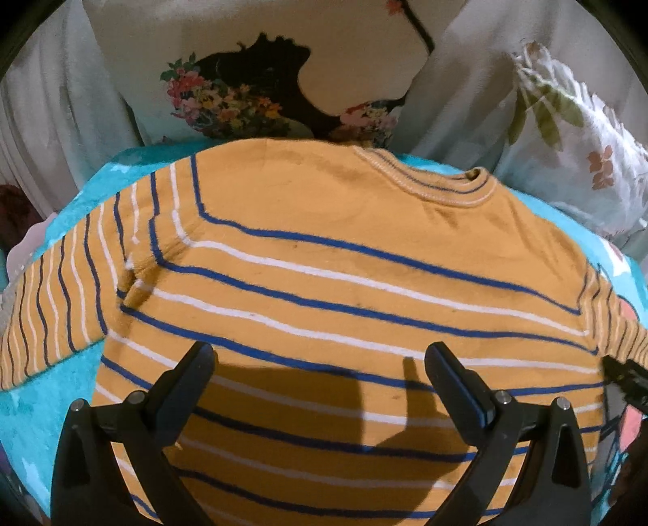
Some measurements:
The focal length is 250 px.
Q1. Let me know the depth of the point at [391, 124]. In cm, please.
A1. 24.6 centimeters.

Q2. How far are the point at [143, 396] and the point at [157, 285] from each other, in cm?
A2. 10.3 centimeters.

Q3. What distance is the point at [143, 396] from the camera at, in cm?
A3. 6.0 centimeters.

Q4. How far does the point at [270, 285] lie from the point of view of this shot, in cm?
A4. 15.3 centimeters.

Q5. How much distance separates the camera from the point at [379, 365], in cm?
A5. 13.1 centimeters.

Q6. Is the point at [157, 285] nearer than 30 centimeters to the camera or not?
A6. Yep.

